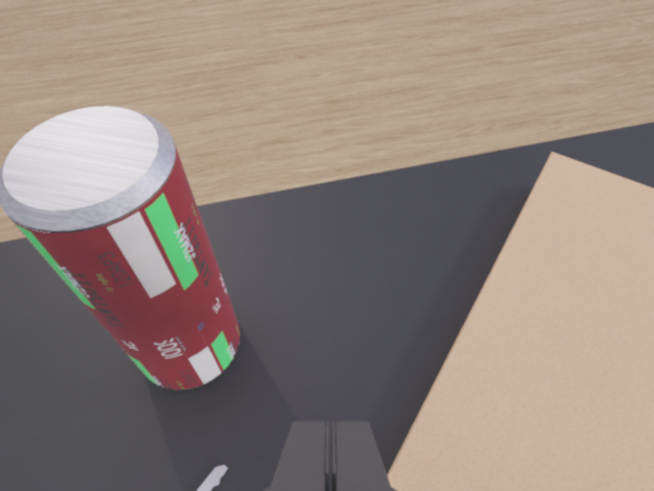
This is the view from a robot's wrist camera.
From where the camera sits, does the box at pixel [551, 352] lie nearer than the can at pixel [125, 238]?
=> No
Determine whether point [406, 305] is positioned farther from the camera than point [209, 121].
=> No
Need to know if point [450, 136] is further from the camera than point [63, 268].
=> Yes
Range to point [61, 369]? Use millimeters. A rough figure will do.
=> 243 millimeters
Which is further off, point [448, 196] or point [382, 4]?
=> Point [382, 4]
